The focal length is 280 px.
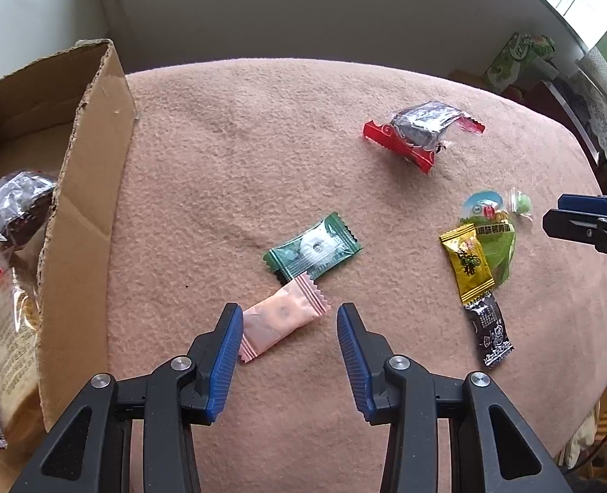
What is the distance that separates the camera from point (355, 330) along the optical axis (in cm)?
9.8

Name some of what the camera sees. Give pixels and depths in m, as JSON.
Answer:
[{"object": "counter", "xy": [250, 142], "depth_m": 0.156}]

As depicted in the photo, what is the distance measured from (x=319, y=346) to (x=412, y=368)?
2.42 inches

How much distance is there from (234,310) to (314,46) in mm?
688

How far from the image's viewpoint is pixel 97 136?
96mm

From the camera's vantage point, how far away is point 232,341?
0.326 feet

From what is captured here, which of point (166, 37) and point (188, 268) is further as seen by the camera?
point (166, 37)

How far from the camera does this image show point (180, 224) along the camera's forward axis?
0.136 m

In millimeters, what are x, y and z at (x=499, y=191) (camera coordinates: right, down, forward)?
(164, -44, 186)

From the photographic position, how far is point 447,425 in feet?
0.411

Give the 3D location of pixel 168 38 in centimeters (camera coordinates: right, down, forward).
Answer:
(-29.7, -46.7, 44.1)

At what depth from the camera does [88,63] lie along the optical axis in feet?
0.332

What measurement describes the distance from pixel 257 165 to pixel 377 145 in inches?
3.19

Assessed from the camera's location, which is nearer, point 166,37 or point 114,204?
point 114,204

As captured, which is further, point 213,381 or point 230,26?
point 230,26

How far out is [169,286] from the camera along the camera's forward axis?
126 mm

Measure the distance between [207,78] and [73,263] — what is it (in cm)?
15.5

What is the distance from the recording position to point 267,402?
0.117 meters
